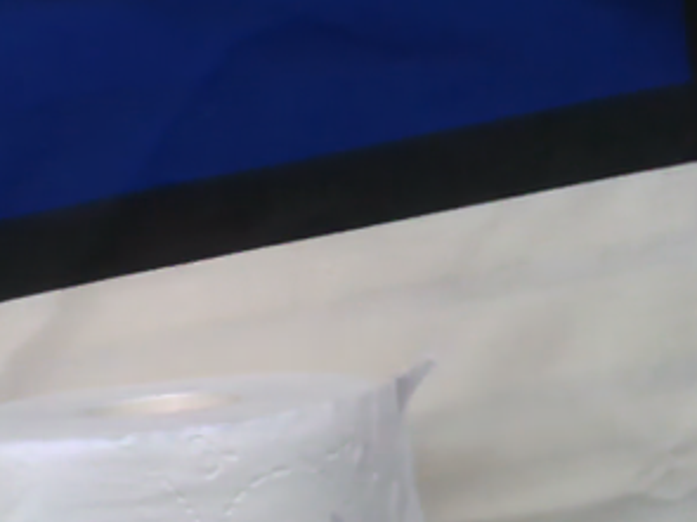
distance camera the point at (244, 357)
Around 0.341 m.
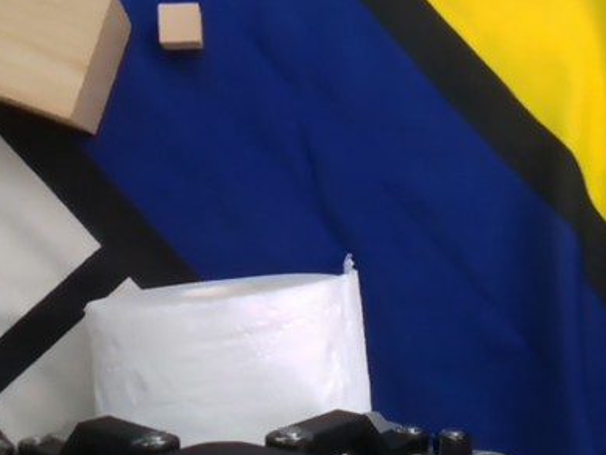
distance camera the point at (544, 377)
Around 0.373 m.
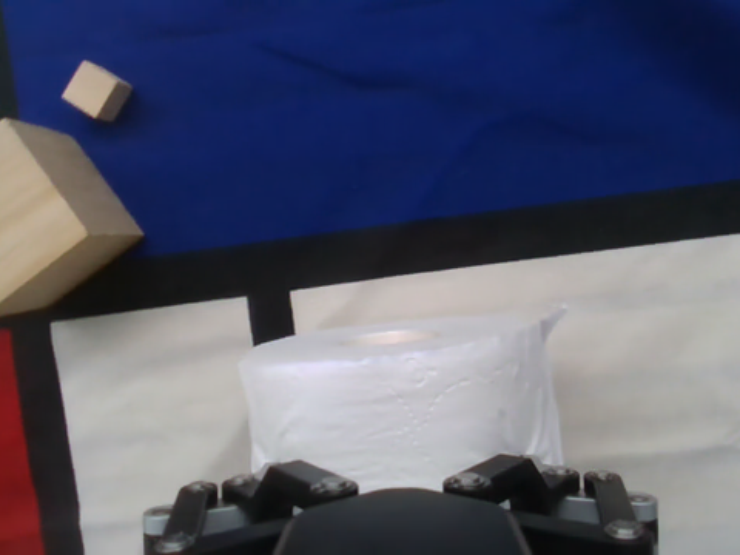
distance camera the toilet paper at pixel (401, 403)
Around 0.217 m.
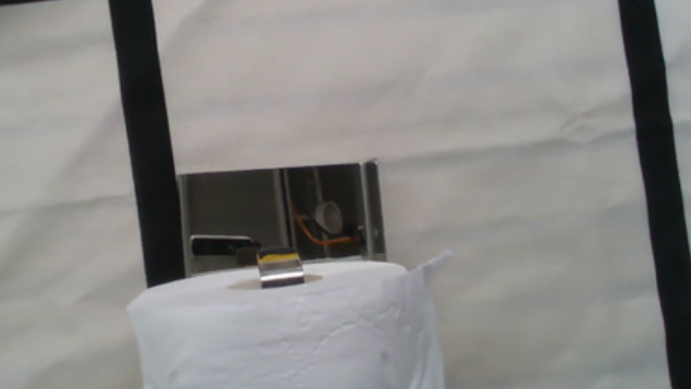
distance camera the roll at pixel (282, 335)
Around 0.196 m.
